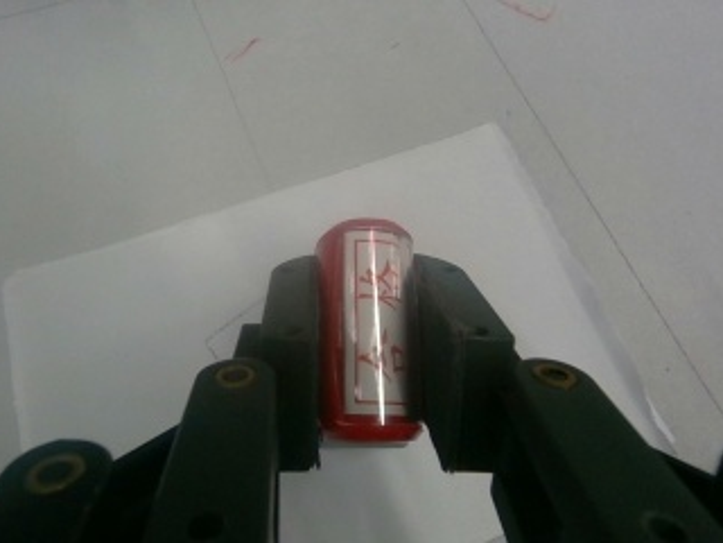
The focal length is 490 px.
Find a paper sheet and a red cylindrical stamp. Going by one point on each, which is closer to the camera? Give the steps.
Paper sheet: at (129, 313), depth ≈ 13.2 cm
Red cylindrical stamp: at (364, 254), depth ≈ 9.6 cm
Comparison: 9.6 < 13.2
Closer: red cylindrical stamp
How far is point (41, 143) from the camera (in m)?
0.15
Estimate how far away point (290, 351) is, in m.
0.08
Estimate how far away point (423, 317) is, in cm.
9.0
